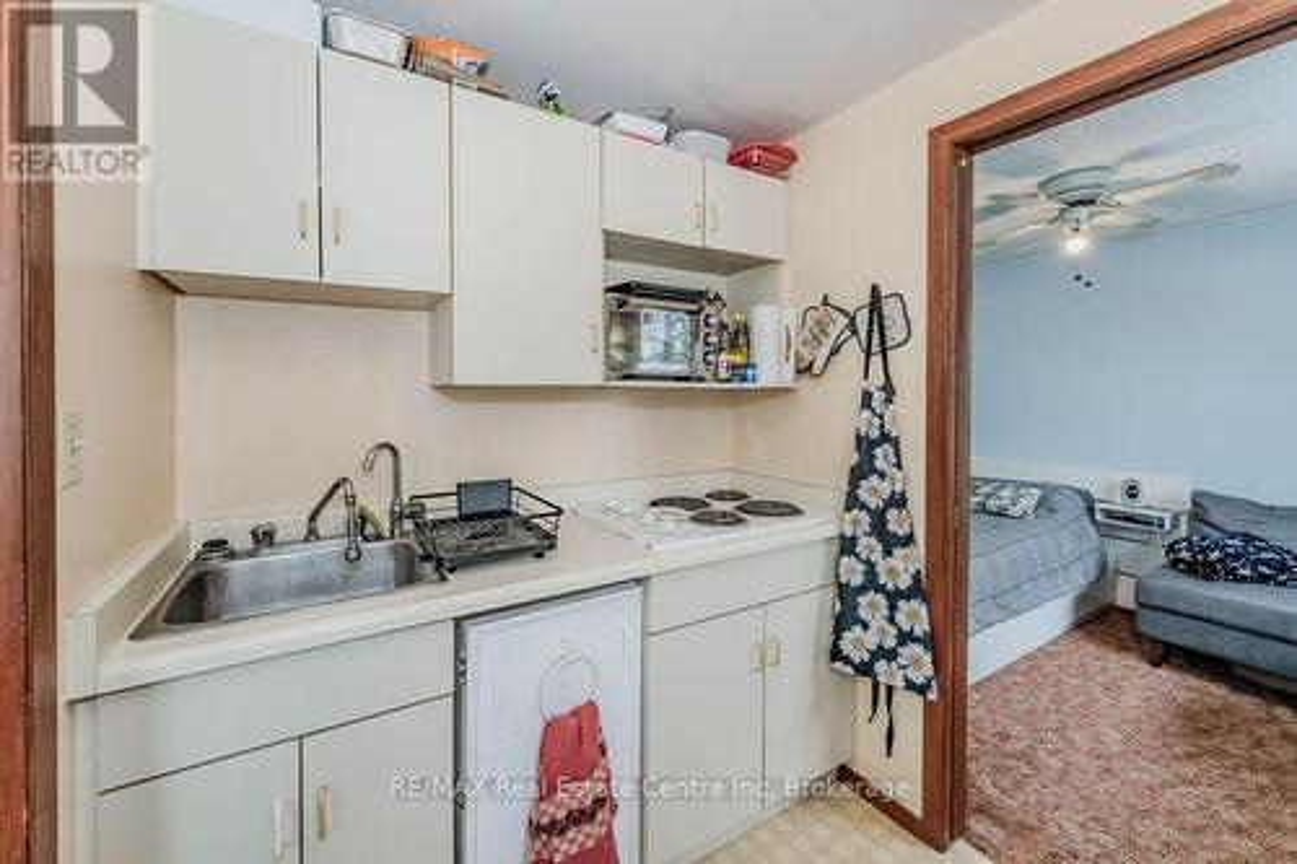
How long is the floral apron hanging in actual size? Reply in plain English.
Maybe 1.5 m.
Longest side of the white drawer front at (268, 701) — how long? Reply in plain English.
I'd put the white drawer front at (268, 701) at 0.8 m.
nearer the camera? the white drawer front at (268, 701) or the floral apron hanging
Reply in plain English.
The white drawer front.
Depth reading at the white countertop? Reply in plain English.
About 1.6 m from the camera.
